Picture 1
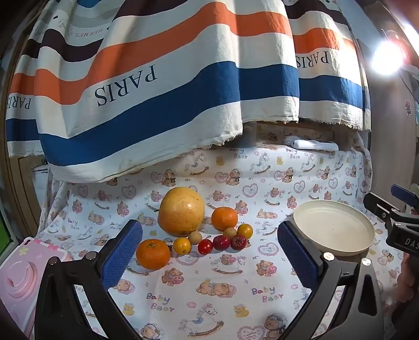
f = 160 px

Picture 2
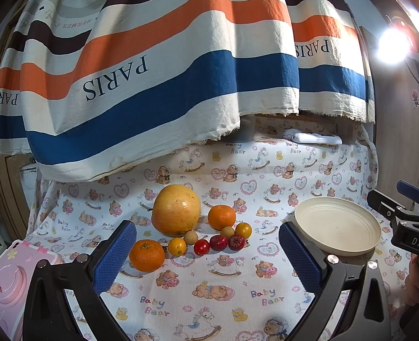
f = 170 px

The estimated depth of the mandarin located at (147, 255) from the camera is 18.6 cm.
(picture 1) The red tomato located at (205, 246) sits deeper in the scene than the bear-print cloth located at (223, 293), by 6.9 cm.
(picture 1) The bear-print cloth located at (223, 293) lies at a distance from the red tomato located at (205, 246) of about 8.2 cm.
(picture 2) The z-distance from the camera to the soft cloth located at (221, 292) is 16.5 cm.
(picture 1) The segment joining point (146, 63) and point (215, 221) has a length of 31.7 cm.
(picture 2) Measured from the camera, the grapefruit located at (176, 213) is 23.8 cm away.
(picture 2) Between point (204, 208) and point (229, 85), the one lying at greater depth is point (204, 208).
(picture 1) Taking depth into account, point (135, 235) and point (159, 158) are 17.4 cm apart.
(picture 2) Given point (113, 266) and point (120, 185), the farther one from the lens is point (120, 185).
